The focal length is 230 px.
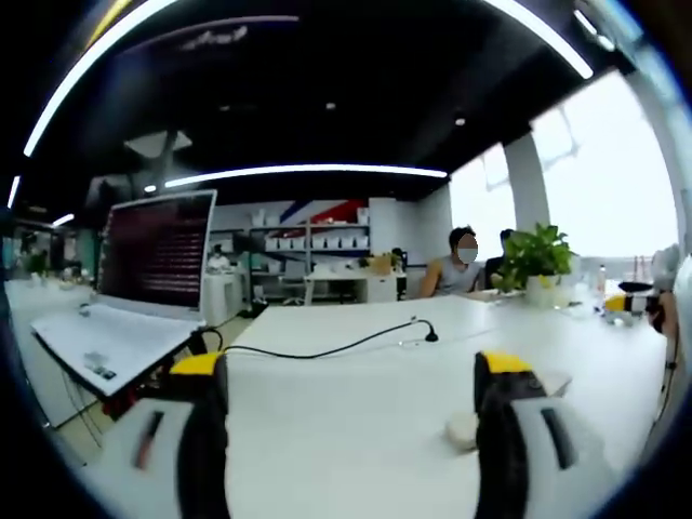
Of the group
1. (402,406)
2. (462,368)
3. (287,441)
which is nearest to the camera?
(287,441)

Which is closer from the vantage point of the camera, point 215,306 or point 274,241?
point 215,306

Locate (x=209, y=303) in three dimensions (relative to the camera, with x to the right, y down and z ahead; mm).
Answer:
(-1975, 637, 2628)

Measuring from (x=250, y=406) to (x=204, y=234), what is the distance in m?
0.295

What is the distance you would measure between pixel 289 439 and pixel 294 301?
14.485 ft

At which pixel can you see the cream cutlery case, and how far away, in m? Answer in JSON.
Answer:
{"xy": [462, 428], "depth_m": 0.200}

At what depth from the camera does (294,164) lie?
3.501m

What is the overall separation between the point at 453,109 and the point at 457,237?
1.772 m

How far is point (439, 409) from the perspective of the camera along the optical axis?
0.255 metres

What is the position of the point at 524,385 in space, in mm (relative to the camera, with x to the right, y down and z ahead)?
(72, 54, 62)

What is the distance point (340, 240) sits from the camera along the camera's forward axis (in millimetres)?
5056

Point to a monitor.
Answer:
(157, 250)

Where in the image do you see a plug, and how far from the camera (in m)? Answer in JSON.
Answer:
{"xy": [429, 335], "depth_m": 0.545}

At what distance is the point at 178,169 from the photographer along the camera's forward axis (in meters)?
2.921

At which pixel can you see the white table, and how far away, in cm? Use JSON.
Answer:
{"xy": [358, 401], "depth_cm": 29.9}

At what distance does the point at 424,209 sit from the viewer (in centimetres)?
526.9

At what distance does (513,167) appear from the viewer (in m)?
2.368

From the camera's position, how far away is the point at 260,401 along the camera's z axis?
278 millimetres

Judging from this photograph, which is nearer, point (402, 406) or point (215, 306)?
point (402, 406)

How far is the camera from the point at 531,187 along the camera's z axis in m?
2.103

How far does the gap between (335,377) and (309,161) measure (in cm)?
375.6
